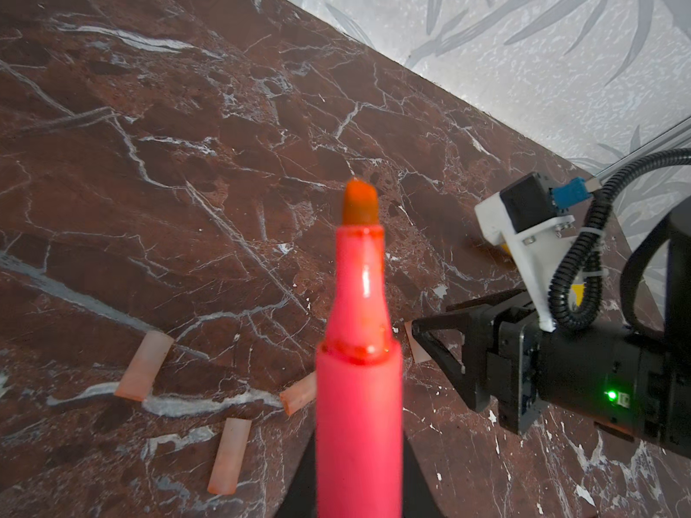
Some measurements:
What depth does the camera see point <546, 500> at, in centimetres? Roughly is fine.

27 centimetres

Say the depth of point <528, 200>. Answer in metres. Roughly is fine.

0.18 metres

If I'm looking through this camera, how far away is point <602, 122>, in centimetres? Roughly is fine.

61 centimetres

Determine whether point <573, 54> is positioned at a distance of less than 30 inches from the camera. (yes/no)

yes

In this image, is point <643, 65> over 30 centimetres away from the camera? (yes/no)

yes

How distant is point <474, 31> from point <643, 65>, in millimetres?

337 millimetres

